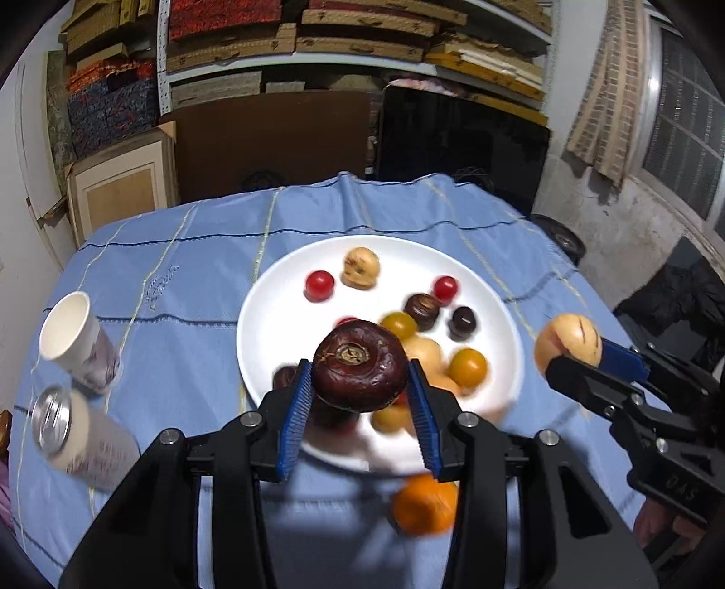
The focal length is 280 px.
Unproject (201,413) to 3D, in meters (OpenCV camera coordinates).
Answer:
(-0.130, 0.095, 0.191)

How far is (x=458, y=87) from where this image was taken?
3.329 ft

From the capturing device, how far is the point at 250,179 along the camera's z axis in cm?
104.6

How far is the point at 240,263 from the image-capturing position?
1.073ft

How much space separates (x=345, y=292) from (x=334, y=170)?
99.6 cm

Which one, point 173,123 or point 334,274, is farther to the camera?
point 173,123

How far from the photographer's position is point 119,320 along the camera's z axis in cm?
24.1

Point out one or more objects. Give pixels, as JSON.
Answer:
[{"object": "metal-topped can", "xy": [77, 435]}]

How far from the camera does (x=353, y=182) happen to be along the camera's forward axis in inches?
18.63

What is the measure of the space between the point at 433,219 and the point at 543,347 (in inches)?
13.56

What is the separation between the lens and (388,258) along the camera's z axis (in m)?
0.32

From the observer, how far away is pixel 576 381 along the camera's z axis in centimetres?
9.2

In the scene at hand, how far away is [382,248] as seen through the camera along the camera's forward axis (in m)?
0.32

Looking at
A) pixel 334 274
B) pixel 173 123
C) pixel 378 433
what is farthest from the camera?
pixel 173 123

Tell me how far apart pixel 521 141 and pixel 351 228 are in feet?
4.21

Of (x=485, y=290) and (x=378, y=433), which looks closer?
(x=378, y=433)

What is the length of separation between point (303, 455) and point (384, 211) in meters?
0.37

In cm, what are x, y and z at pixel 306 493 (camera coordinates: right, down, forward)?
(-3.7, 13.9, 16.1)
